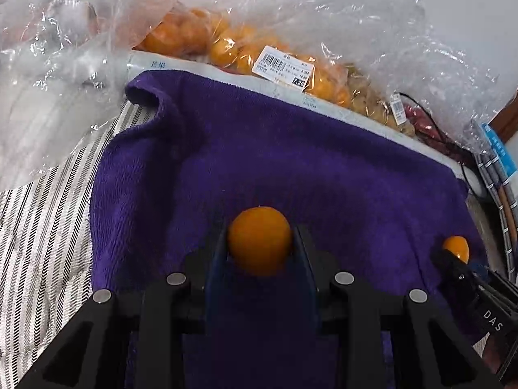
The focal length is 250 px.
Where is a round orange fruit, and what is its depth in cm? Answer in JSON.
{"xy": [260, 240], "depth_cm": 10.8}
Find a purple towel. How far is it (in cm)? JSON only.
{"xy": [304, 162], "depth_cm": 20.3}
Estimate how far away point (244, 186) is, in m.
0.172
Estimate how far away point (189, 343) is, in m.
0.103
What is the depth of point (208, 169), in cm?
17.0
